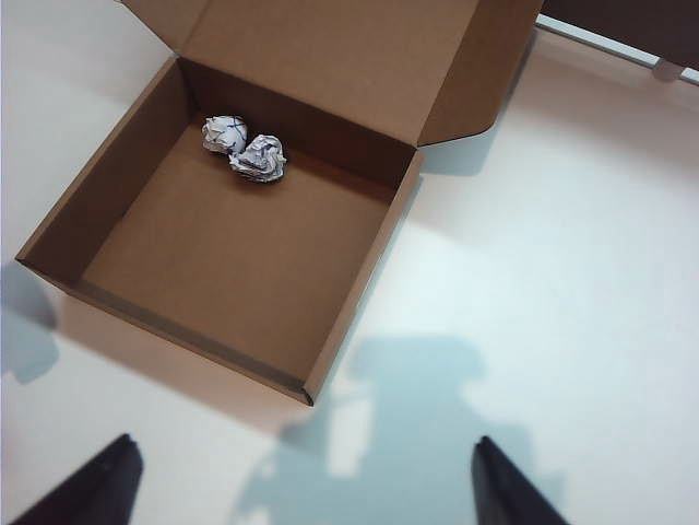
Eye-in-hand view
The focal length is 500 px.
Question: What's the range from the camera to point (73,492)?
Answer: Approx. 7.9cm.

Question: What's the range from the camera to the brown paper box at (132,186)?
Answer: Approx. 38.9cm.

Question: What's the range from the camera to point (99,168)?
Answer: Approx. 35.0cm.

